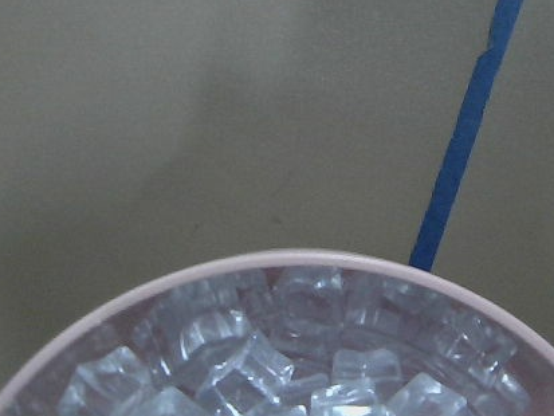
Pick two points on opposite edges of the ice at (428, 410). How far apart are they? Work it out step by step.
Actual size ~ 2.4 cm
Endpoints: (393, 414), (466, 406)
Apparent size = sqrt((466 - 393)**2 + (414 - 406)**2) = 73 px
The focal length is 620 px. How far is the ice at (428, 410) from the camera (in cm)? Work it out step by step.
Distance from the camera = focal length * actual size / apparent size = 620 * 2.4 / 73 = 20.4 cm
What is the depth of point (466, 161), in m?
0.260
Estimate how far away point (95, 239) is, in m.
0.259
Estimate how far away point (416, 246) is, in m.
0.261
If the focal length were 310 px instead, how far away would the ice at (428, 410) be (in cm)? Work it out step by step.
Distance from the camera = focal length * actual size / apparent size = 310 * 2.4 / 73 = 10.2 cm
